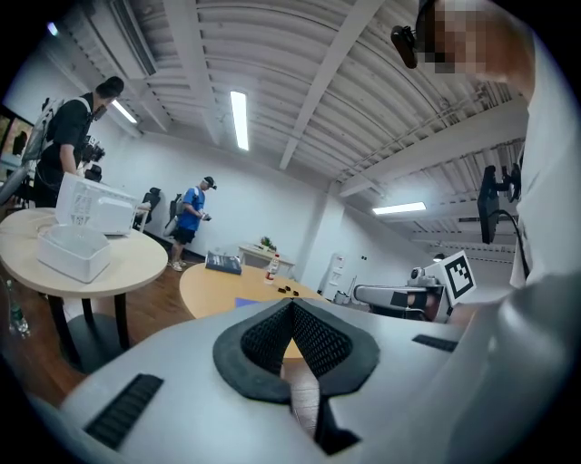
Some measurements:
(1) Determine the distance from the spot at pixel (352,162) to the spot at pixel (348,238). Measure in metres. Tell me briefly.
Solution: About 2.06 meters.
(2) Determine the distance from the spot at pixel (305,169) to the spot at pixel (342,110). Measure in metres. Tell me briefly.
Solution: About 1.92 meters.
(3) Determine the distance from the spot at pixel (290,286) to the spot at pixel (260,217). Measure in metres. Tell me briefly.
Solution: About 2.35 meters.
